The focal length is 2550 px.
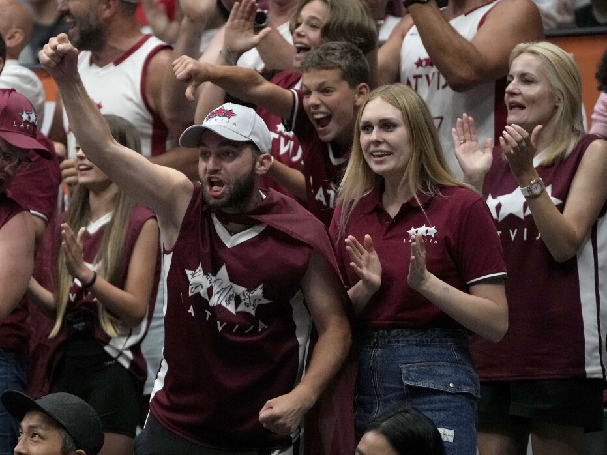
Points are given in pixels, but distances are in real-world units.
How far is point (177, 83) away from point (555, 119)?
2560mm

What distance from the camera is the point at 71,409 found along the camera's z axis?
937 cm

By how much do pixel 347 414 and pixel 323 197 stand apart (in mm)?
1977

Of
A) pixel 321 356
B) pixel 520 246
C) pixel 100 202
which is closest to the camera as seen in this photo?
pixel 321 356

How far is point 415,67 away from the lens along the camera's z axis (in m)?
12.0

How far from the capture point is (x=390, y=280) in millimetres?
8851

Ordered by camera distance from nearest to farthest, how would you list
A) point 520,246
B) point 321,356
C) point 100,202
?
point 321,356 → point 520,246 → point 100,202

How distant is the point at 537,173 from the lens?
10175 millimetres

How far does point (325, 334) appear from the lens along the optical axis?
8730mm

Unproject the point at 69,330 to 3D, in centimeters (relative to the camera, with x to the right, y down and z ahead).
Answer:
(-107, 47, 1162)

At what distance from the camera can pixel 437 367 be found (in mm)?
8667

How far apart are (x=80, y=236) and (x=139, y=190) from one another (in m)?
2.60

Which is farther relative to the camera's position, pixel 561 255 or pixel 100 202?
pixel 100 202

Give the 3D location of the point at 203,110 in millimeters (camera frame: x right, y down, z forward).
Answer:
(-458, -534, 11642)

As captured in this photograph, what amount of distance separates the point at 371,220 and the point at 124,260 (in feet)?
8.81

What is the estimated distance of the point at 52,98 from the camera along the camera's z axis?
1543cm

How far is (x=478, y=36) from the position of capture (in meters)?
11.6

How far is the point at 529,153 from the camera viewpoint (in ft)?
31.6

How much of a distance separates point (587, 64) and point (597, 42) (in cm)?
12

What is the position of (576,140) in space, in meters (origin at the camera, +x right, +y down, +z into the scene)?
(1.11, -0.35, 10.40)

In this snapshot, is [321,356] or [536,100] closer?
[321,356]

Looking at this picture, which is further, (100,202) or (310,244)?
(100,202)

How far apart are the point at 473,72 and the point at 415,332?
282cm
